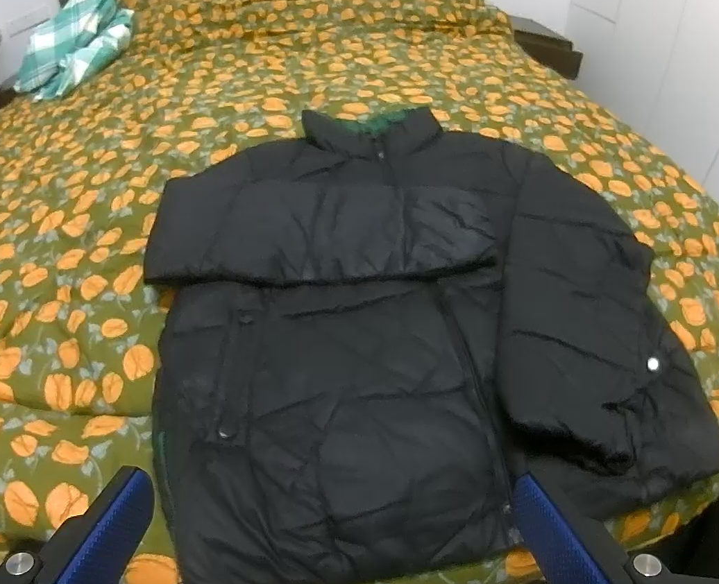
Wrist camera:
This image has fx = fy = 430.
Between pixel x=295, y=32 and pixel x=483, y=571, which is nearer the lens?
pixel x=483, y=571
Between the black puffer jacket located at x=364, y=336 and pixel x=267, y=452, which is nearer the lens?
pixel x=267, y=452
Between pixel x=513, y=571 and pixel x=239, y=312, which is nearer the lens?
pixel x=513, y=571
